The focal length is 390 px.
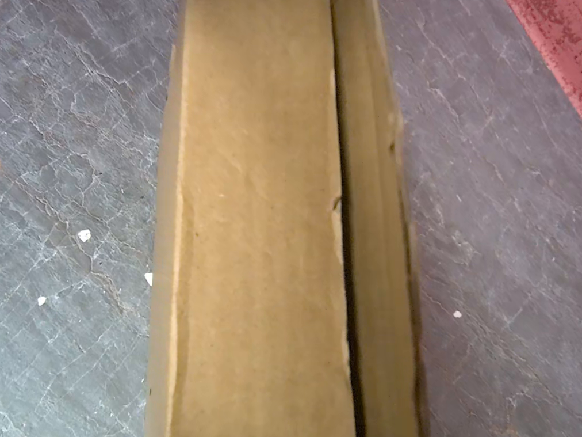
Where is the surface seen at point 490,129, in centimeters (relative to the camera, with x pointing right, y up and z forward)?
(19.4, 7.9, 39.5)

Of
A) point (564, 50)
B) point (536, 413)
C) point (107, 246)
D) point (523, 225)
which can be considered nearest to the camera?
point (107, 246)

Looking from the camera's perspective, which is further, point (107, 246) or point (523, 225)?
point (523, 225)

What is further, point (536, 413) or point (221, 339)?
point (536, 413)

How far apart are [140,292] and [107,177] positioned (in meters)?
0.075

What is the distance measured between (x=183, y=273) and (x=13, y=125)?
0.220 m

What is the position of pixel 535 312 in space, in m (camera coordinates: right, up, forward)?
(0.217, -0.080, 0.348)

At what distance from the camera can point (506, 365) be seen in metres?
0.321

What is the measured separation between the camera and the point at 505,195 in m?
0.377

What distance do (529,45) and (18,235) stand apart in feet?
1.697

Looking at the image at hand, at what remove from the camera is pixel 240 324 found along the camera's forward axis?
0.321ft

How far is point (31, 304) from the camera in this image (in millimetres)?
218

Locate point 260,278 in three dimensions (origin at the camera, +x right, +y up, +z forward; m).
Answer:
(-0.008, -0.015, 0.103)

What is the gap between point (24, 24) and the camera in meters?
0.268

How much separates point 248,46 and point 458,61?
1.138 ft

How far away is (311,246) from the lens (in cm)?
11.0

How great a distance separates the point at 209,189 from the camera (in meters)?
0.108

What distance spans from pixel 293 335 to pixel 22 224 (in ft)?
0.690

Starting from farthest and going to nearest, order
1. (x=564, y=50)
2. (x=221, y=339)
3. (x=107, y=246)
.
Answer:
(x=564, y=50), (x=107, y=246), (x=221, y=339)

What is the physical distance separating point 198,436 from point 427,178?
31.0 centimetres

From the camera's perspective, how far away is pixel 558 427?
12.60 inches

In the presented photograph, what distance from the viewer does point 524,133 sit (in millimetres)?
411

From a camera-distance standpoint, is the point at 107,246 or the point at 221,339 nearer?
the point at 221,339
